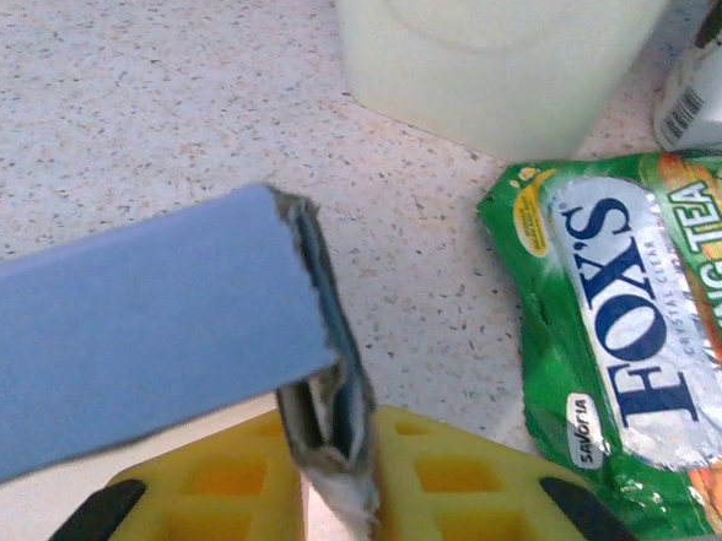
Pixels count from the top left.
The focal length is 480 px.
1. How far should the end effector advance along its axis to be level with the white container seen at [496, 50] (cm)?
Roughly 11.6 cm.
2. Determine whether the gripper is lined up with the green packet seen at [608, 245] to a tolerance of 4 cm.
No.
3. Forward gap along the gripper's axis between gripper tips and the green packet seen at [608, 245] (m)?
0.080 m in the pointing direction.
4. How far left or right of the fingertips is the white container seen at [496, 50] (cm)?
It's 5.7 cm to the right.
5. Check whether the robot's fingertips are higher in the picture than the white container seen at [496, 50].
No.
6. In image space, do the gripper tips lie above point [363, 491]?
Yes.
